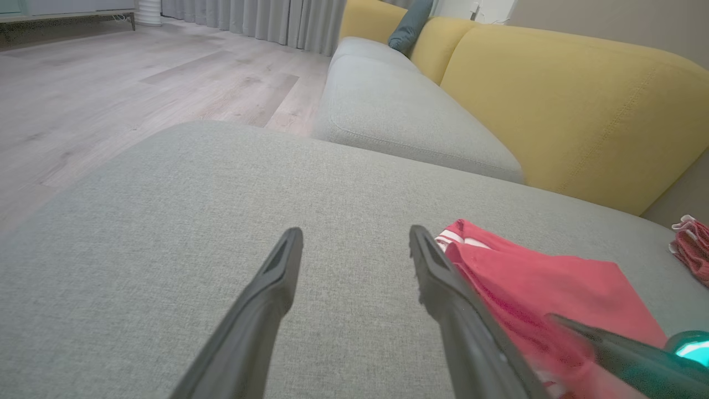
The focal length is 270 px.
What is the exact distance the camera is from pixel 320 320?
0.641 ft

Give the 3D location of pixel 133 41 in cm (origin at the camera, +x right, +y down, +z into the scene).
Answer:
(-169.2, -130.1, 197.6)

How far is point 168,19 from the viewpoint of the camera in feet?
9.917

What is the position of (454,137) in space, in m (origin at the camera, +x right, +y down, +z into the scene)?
(0.256, -0.189, 0.689)

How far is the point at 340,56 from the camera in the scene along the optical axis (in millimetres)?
1516

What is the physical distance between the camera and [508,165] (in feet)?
2.287

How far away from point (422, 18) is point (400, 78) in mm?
1376

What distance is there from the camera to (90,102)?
43.53 inches

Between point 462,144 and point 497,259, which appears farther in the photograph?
point 462,144

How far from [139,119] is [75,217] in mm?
1147

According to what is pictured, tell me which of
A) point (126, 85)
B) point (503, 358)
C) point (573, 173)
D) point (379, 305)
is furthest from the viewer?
point (126, 85)

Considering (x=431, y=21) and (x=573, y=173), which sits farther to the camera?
(x=431, y=21)

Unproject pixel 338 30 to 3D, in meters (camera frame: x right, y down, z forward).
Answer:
(-0.201, -2.231, 3.280)

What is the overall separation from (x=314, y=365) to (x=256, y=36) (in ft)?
13.194

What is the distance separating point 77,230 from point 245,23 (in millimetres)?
3918

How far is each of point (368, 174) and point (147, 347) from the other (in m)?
0.291

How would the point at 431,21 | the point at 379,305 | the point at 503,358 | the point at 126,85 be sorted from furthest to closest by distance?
1. the point at 431,21
2. the point at 126,85
3. the point at 379,305
4. the point at 503,358

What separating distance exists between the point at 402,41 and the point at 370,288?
96.20 inches

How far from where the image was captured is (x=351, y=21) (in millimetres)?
2480

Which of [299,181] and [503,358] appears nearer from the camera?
[503,358]

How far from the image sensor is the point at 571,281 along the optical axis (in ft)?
0.711

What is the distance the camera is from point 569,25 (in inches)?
42.97

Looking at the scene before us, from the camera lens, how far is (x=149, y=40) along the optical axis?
2.123m
